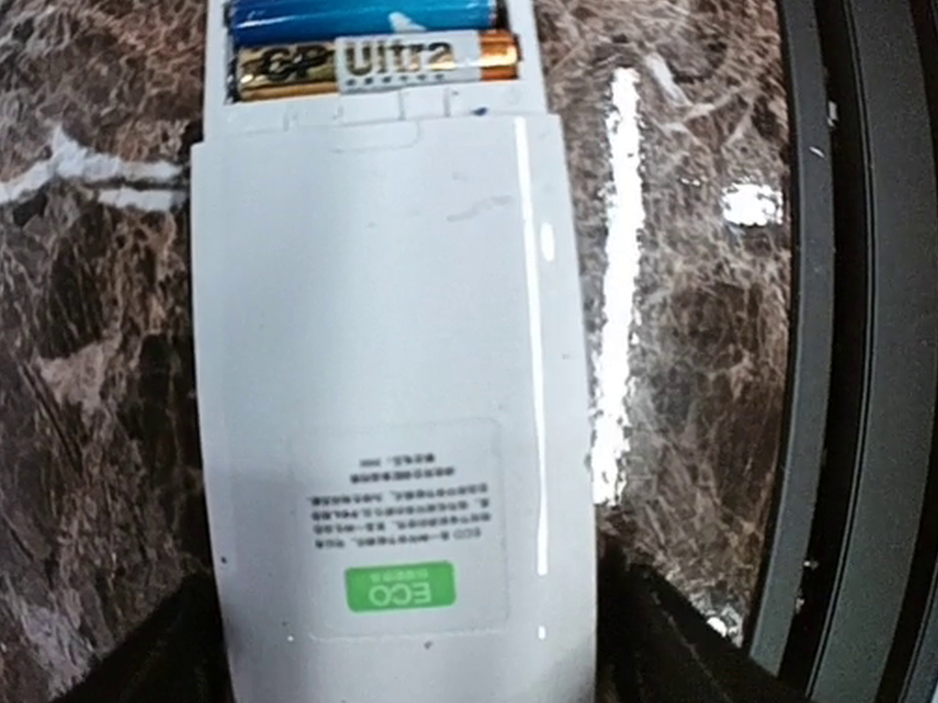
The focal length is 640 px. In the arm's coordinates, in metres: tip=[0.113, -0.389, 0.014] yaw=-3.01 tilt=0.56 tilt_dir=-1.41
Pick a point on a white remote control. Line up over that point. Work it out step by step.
White remote control: pixel (385, 377)
Spot straight below the gripper: (421, 605)
Gap right in the image ≈ -0.004 m
Gap up in the image ≈ 0.038 m
Image right, in the arm's axes = (cos(yaw), sin(yaw)) = (cos(-3.01), sin(-3.01)) = (-0.991, -0.131)
Image up, in the arm's axes = (-sin(yaw), cos(yaw)) = (0.131, -0.991)
Move = gap right × image right + gap up × image up = -0.004 × (-0.991, -0.131) + 0.038 × (0.131, -0.991) = (0.009, -0.037) m
New position = tip + move = (0.113, -0.389) + (0.009, -0.037) = (0.122, -0.426) m
Distance to move = √(0.009² + (-0.037)²) = 0.038 m
Lined up to begin with (within 0.02 m)? 0.038 ≥ 0.02, so no
